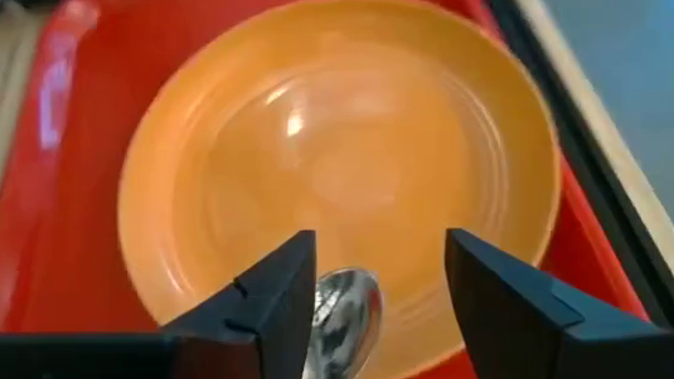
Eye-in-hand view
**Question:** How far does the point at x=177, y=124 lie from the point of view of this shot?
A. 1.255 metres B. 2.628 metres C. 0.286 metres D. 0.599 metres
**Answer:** C

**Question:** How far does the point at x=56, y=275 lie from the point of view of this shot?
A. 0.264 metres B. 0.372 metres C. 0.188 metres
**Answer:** A

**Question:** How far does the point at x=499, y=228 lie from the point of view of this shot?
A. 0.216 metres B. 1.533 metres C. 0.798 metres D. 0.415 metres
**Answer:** A

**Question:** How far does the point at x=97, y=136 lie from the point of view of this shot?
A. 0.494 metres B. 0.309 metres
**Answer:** B

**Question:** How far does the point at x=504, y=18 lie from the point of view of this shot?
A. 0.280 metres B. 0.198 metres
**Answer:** A

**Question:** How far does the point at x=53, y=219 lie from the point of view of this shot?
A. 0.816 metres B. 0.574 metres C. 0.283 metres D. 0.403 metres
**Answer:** C

